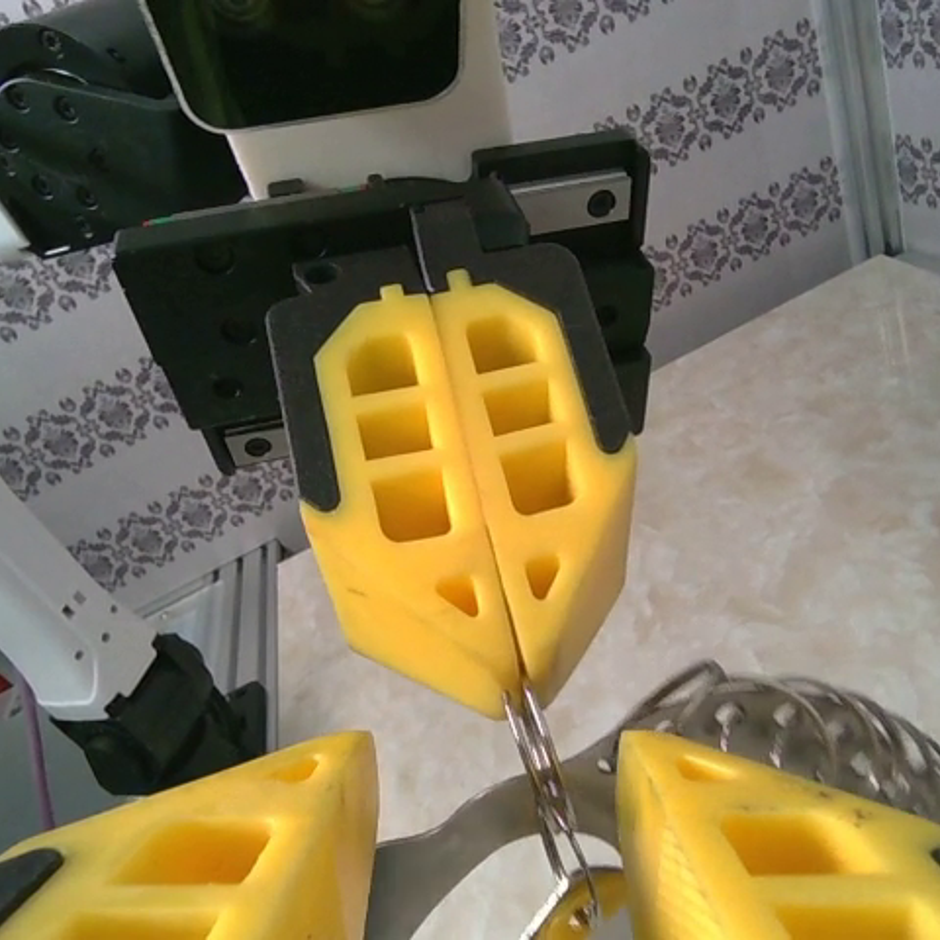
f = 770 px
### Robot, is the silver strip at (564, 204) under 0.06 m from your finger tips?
Nope.

